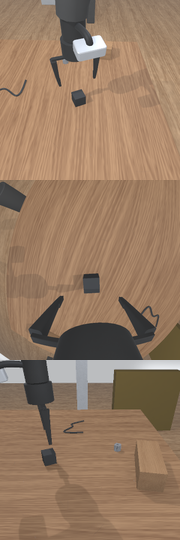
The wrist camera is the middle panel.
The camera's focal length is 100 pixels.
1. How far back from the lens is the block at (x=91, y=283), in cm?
21.2 centimeters
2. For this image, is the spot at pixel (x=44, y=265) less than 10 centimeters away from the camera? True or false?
False
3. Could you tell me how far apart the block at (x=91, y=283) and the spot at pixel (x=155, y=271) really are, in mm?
190 millimeters
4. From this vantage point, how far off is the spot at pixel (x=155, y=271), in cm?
24.2 centimeters
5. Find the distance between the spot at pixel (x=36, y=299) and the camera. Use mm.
264 millimeters
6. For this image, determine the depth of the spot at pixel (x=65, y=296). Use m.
0.259 meters
